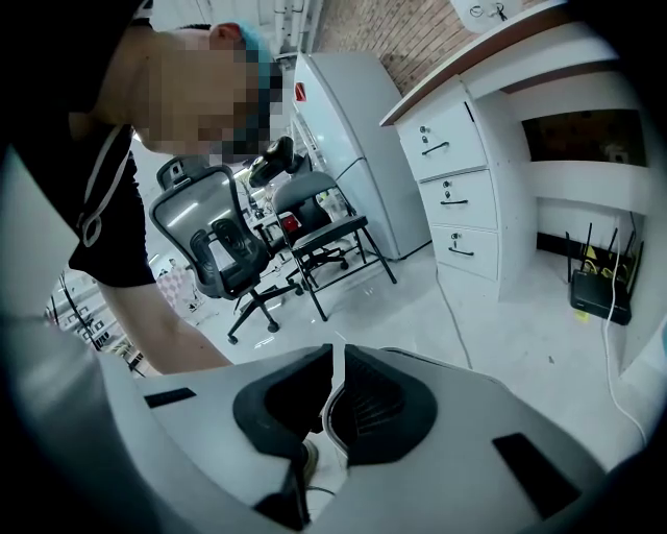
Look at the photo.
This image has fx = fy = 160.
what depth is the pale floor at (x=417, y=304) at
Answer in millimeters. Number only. 627
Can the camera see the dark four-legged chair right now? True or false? True.
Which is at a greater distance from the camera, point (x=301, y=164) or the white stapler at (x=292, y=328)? No white stapler visible.
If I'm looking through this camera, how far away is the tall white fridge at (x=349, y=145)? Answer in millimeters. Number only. 742
